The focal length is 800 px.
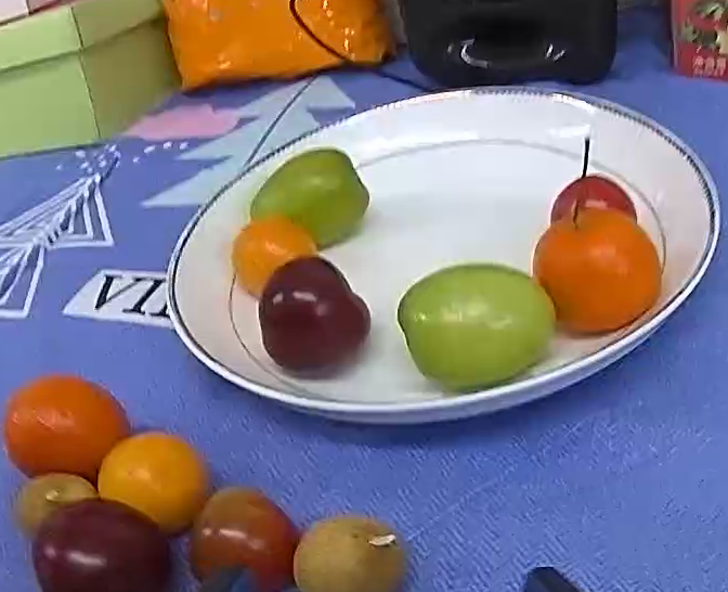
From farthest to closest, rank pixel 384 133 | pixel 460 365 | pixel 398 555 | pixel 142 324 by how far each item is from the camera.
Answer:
pixel 384 133
pixel 142 324
pixel 460 365
pixel 398 555

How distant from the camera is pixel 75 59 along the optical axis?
17.97 inches

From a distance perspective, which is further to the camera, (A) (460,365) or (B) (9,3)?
(B) (9,3)

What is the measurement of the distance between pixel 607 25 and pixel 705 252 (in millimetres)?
211

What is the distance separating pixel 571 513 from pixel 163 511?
4.31 inches

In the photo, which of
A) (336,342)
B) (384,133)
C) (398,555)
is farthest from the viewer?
(384,133)

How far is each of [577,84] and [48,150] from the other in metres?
0.333

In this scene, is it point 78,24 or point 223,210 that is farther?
point 78,24

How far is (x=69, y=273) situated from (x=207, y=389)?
12.6 cm

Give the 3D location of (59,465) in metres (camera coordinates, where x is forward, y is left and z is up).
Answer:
(0.231, 0.093, -0.050)

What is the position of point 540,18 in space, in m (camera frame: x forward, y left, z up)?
(0.404, -0.091, 0.148)

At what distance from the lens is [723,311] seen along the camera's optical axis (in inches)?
9.98

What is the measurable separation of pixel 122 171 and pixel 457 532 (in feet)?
1.057

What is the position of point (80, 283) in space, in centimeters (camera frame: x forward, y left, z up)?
(34.3, 12.5, 0.7)

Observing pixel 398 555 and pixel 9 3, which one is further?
pixel 9 3

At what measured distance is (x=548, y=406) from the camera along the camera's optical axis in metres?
0.234

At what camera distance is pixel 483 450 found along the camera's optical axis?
22.4cm

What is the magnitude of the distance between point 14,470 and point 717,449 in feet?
0.726

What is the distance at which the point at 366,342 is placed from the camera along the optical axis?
272 millimetres

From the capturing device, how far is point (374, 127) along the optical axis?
0.367 m

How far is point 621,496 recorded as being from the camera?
200 mm

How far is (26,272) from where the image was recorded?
36.6 cm

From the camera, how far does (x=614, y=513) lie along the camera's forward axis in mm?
195
